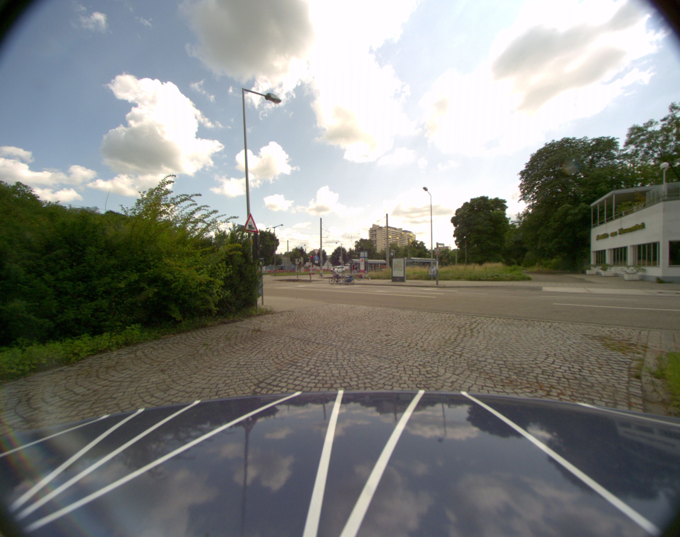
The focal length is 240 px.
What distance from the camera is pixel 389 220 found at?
114 ft

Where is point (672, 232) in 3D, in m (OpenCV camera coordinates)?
(19.59, -2.26, 14.14)

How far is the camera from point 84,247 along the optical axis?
4.81 meters

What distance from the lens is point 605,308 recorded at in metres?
8.76

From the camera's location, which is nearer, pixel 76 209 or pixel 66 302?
pixel 66 302

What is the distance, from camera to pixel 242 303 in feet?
25.4

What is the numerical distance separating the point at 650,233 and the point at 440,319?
18.8m

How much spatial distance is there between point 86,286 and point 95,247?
0.94 m

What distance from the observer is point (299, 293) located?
14972 mm

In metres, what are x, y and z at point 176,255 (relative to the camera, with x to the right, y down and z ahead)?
(-4.22, -0.39, 6.11)

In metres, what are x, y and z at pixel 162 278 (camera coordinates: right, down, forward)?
(-4.15, 0.16, 5.54)

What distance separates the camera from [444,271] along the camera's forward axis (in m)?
30.6

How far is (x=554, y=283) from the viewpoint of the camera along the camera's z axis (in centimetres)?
1922

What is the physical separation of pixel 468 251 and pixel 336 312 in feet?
214

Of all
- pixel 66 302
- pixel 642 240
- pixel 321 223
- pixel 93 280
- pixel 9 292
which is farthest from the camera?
pixel 321 223

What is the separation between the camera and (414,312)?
8.91 metres

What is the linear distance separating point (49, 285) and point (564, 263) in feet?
148

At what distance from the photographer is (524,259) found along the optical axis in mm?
66316

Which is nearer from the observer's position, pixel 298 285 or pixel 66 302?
pixel 66 302

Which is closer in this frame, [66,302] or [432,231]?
[66,302]

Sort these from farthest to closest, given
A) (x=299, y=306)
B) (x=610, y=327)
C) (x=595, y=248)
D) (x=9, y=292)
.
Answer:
(x=595, y=248) > (x=299, y=306) > (x=610, y=327) > (x=9, y=292)

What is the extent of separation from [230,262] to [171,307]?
210 centimetres

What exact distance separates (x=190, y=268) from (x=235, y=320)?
2.16m
